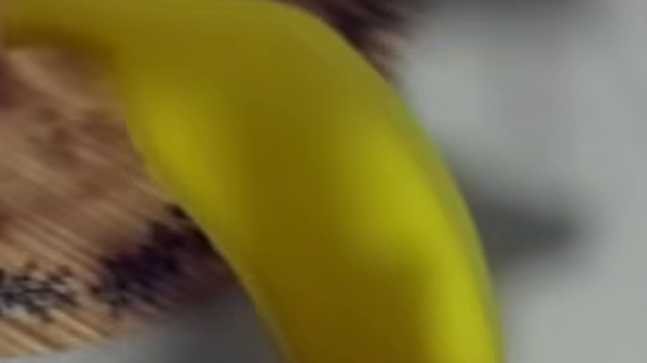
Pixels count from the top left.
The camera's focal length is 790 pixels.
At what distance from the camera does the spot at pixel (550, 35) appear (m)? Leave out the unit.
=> 0.277
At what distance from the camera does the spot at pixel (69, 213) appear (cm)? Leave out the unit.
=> 26.6
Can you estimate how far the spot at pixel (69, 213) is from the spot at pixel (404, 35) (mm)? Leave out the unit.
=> 130
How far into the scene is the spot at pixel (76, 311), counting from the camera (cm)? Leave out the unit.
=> 26.3
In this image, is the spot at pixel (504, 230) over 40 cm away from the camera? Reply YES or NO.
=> NO
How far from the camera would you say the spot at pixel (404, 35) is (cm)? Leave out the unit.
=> 26.4
